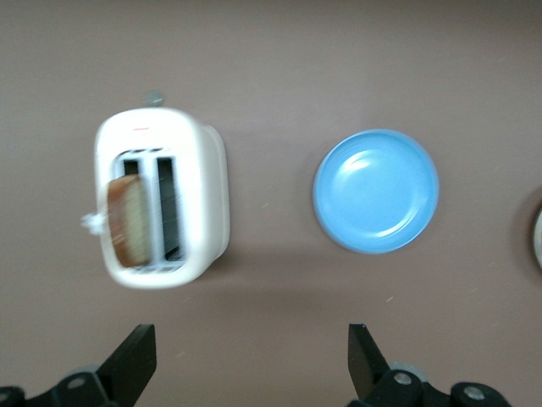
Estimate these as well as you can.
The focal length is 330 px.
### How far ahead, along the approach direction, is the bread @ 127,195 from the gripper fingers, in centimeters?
Around 19.4 cm to go.

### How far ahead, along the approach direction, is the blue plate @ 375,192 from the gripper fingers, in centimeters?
Around 38.5 cm to go.

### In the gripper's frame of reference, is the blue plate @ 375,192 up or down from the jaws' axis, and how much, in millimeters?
In gripper coordinates, the vertical correction needed to align with the blue plate @ 375,192 is 53 mm up.

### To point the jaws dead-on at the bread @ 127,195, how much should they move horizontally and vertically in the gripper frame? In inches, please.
Aligning the claw with the bread @ 127,195 in the tool frame takes 5.8 in left and 2.3 in up.

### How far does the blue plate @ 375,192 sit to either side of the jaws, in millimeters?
Roughly 178 mm right for the blue plate @ 375,192.

